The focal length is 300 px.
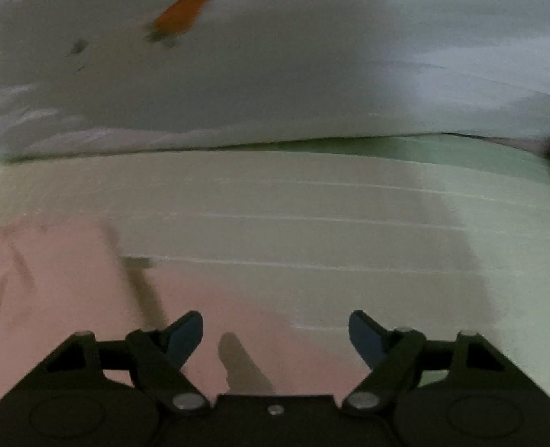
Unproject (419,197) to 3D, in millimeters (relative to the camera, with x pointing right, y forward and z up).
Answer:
(127, 241, 24)

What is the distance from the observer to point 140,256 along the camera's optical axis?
0.21m

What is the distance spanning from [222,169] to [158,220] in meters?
0.08

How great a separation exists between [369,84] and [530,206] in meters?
0.22

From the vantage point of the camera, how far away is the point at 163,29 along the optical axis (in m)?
0.19

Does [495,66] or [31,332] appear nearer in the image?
[31,332]

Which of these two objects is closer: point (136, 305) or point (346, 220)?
point (136, 305)

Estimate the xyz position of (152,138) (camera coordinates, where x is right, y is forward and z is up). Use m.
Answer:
(-0.132, 0.296, 0.094)

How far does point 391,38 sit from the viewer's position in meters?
0.19

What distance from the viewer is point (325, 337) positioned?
0.16 metres

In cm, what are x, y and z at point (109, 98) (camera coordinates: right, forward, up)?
(-16.8, 25.2, 13.1)

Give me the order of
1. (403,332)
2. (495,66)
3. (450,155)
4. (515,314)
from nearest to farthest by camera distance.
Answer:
(403,332), (515,314), (495,66), (450,155)

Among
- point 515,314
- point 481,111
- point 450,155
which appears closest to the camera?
point 515,314

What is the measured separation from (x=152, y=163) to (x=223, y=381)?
231 millimetres

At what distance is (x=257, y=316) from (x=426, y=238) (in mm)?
140

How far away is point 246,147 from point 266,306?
6.95 inches

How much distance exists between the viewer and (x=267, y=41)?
20.2 cm

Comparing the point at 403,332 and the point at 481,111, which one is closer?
the point at 403,332

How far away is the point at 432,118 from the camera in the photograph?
25.4 cm

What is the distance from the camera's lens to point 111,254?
20.9 cm

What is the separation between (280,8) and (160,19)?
0.09 m

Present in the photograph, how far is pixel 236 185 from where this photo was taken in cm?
25.5

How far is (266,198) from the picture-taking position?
242mm
